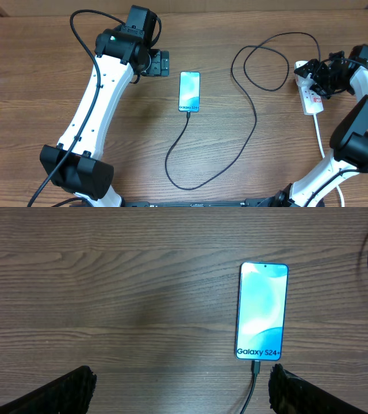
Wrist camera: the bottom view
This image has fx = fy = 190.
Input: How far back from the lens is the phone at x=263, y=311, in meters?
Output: about 0.300 meters
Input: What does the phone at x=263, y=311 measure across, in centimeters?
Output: about 7.5 centimeters
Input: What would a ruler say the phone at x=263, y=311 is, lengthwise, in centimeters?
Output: about 15.7 centimeters
